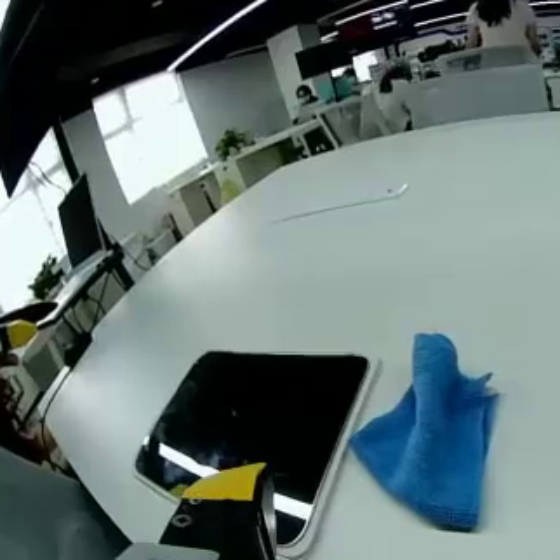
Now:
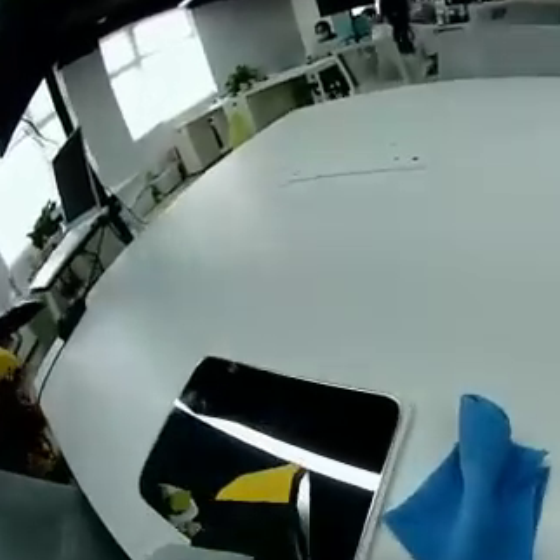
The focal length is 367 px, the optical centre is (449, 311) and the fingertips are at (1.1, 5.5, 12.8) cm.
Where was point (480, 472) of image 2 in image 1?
[429, 389]
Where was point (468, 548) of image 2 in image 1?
[421, 462]
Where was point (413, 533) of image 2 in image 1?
[372, 451]
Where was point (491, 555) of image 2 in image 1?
[442, 469]
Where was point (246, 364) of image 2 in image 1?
[239, 352]
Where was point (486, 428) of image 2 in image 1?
[433, 355]
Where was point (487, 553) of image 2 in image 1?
[439, 467]
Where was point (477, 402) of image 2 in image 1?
[427, 336]
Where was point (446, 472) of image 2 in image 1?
[404, 402]
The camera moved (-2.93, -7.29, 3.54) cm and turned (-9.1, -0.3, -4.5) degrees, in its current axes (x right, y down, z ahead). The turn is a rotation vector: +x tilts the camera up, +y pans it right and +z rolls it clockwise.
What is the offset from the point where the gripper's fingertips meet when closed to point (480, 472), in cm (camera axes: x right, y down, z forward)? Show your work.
Same point in image 1: (429, 389)
Lens distortion: too large to triangulate
Depth by eye ≈ 17.9 cm
Right of the camera ≈ 1.6 cm
Down from the camera ≈ 8.5 cm
Offset = (right, down, depth) - fingertips = (1.6, 8.5, 17.9) - (1.1, 5.5, 12.8) = (0.5, 3.0, 5.1) cm
Between the fingers? no
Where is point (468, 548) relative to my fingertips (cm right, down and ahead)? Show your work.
Same point in image 1: (421, 462)
Lens distortion: too large to triangulate
Depth by eye ≈ 15.8 cm
Right of the camera ≈ 1.0 cm
Down from the camera ≈ 12.0 cm
Offset = (right, down, depth) - fingertips = (1.0, 12.0, 15.8) - (1.1, 5.5, 12.8) = (-0.1, 6.5, 3.0) cm
Between the fingers? no
